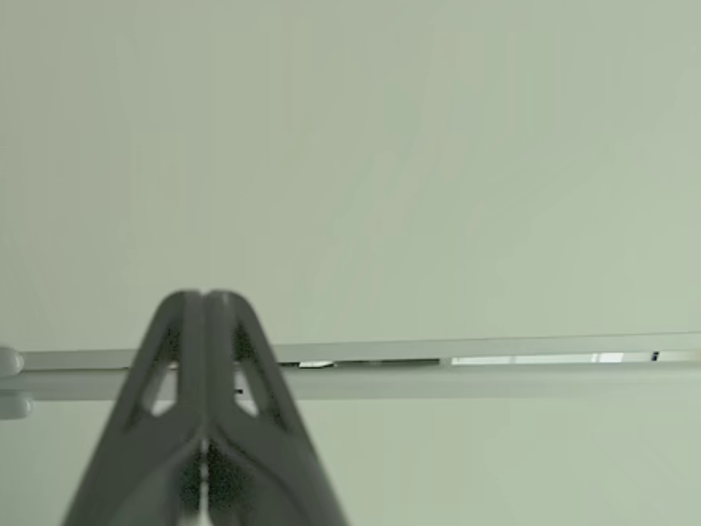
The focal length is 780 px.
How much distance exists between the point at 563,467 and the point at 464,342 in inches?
9.79

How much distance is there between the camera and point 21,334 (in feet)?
2.78

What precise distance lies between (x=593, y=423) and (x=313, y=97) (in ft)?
1.78

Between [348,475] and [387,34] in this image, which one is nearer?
[387,34]

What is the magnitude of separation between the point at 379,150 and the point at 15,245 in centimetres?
39.0

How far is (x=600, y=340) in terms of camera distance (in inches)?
37.20

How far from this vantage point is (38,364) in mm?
873

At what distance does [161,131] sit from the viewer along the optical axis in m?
0.74

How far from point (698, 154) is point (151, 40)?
0.53 m

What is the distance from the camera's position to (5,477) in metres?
0.96

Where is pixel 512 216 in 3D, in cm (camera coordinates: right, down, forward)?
(15.9, -4.7, 84.1)

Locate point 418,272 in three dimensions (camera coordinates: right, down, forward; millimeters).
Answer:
(70, 10, 866)

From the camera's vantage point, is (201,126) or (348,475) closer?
(201,126)

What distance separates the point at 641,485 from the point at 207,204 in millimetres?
678

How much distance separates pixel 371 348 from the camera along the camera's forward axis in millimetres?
917

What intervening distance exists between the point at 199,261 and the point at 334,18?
0.28m

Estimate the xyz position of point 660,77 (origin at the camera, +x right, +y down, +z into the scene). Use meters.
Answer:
(0.275, -0.169, 0.778)

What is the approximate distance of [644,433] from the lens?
1.03 m

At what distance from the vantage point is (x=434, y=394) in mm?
960

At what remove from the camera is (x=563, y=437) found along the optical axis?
1019 mm
